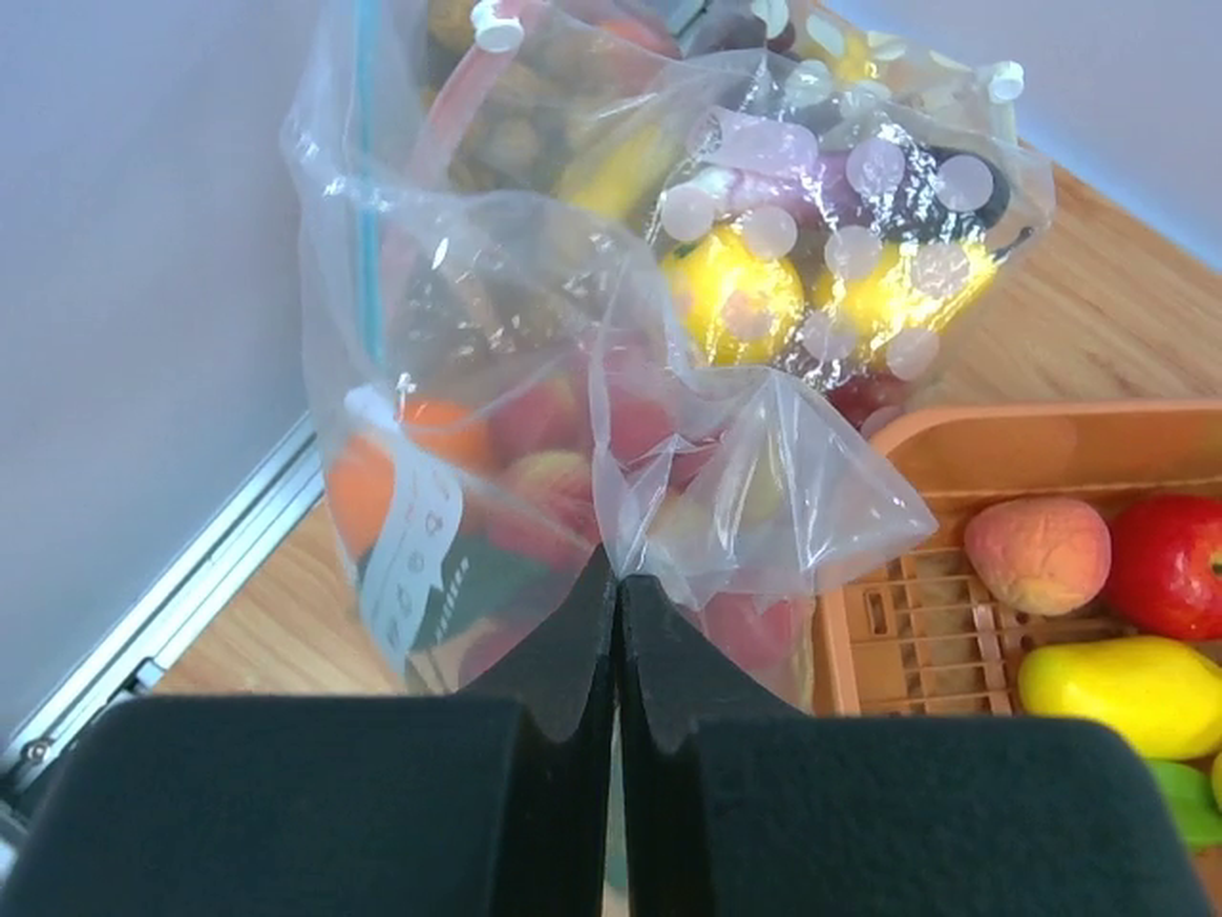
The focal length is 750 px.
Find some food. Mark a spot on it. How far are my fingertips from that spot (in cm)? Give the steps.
Where the fingertips would meet: at (618, 566), depth ≈ 14.9 cm
Food: at (1165, 583), depth ≈ 38.0 cm
Forward = object depth - fingertip depth = 38.0 - 14.9 = 23.1 cm
Right of the fingertips ≈ 28.1 cm
Down from the fingertips ≈ 4.1 cm
Distance = √(forward² + right² + down²) = √(23.1² + 28.1² + 4.1²) = 36.6 cm
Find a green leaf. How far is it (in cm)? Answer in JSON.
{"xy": [1186, 788], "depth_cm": 36.3}
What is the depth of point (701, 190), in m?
0.370
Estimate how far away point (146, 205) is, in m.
0.254
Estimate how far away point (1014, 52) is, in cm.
52.9
